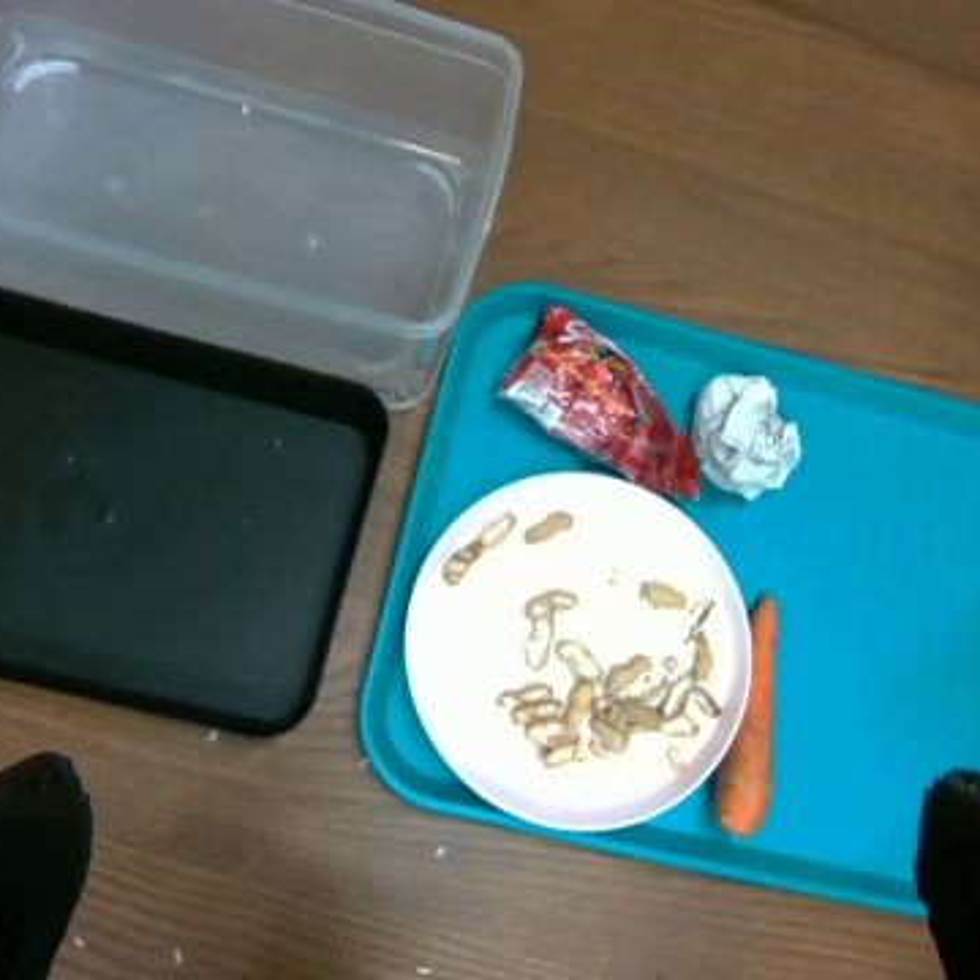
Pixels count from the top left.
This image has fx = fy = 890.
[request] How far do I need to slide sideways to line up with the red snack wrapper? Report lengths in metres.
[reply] 0.037 to the right
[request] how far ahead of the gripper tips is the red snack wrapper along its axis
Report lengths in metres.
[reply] 0.414
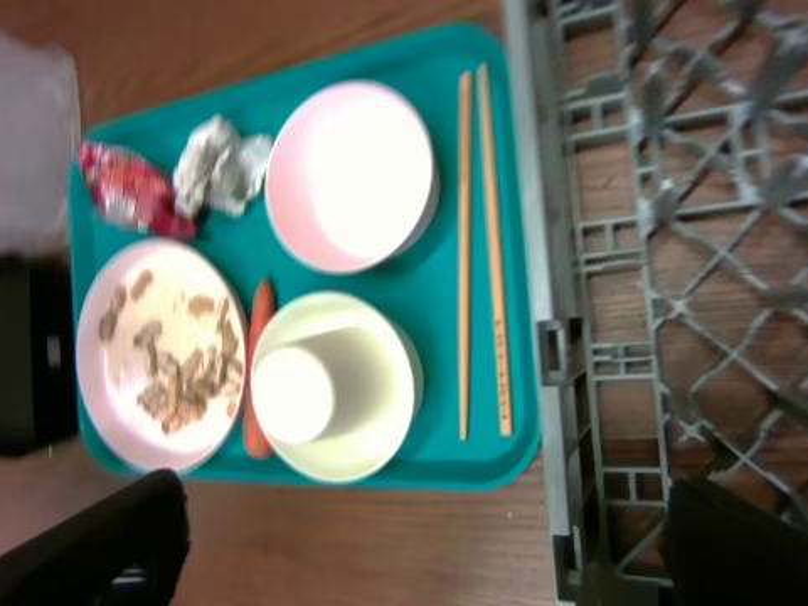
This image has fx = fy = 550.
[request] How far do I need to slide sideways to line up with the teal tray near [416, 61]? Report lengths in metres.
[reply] 0.008 to the left
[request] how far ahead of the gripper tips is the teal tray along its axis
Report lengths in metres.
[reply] 0.340
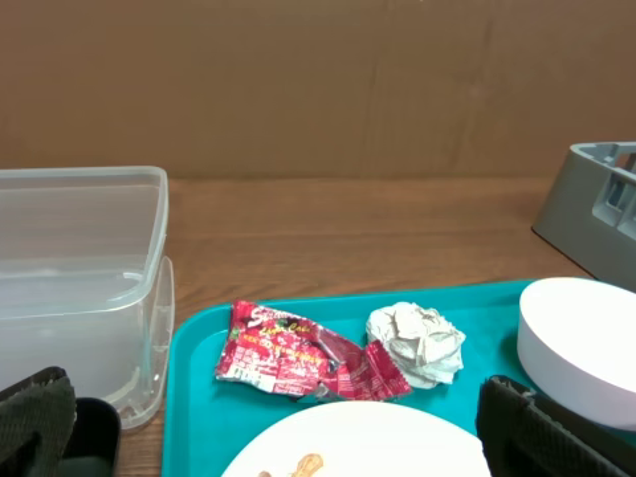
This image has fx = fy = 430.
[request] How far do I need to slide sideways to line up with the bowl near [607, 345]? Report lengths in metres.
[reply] 0.220 to the right
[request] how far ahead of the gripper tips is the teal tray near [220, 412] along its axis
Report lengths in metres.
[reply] 0.133
